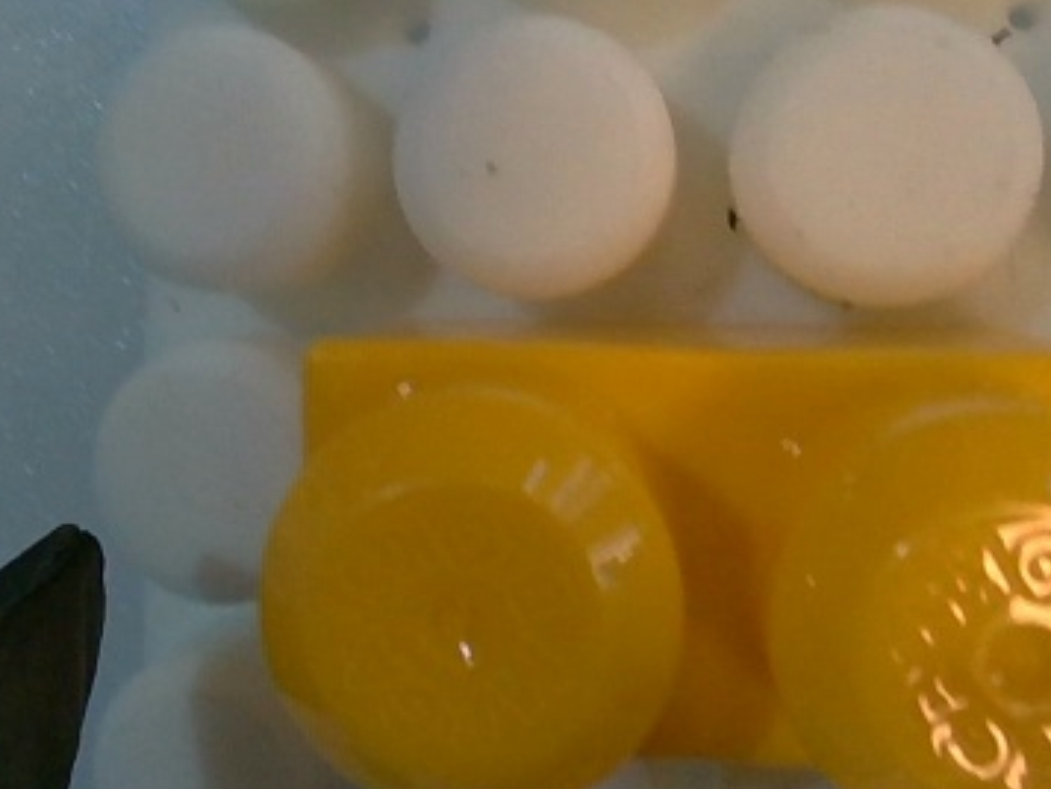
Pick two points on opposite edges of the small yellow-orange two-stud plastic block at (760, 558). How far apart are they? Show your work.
True span ≈ 3.0 cm
Edges: (746, 762), (775, 348)
Apparent span = √((775 − 746)² + (762 − 348)²) = 415 px
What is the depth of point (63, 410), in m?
0.147
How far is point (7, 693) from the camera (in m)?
0.081
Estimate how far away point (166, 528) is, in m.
0.115
